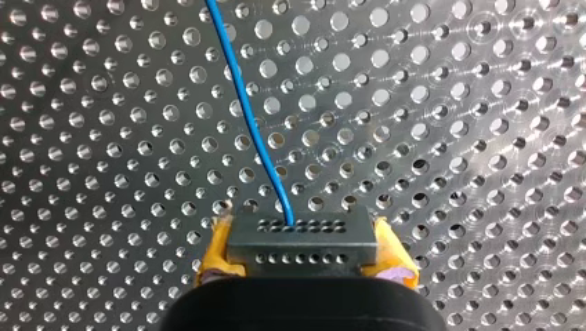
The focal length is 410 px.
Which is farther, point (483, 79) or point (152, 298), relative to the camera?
point (152, 298)

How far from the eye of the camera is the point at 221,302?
0.08 metres

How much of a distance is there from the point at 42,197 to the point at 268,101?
0.16 meters

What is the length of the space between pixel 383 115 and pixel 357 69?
29 mm

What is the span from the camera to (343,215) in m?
0.12

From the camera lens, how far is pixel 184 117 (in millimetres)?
242

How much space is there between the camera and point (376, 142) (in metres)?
0.23

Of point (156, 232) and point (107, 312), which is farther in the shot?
point (107, 312)

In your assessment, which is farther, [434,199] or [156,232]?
[156,232]

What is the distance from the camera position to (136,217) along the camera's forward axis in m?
0.27

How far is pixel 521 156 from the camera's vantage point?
0.23m

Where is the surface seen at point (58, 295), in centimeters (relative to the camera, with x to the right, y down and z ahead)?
(-16.7, 8.4, 29.6)

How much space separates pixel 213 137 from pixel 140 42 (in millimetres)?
65

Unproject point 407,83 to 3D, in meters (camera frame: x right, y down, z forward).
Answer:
(0.059, -0.050, 0.220)

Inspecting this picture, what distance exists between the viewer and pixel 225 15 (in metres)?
0.22

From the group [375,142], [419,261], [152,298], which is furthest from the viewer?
[152,298]

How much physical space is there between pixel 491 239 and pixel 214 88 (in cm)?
18.1

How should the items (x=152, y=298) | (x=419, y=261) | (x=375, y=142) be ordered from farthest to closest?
(x=152, y=298)
(x=419, y=261)
(x=375, y=142)

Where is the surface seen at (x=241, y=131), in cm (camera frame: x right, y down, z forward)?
(-3.1, -2.6, 24.0)

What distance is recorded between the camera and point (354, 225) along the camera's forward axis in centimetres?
12.0

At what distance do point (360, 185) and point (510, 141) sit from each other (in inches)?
3.27

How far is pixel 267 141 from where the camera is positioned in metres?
0.24

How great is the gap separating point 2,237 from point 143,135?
0.14m
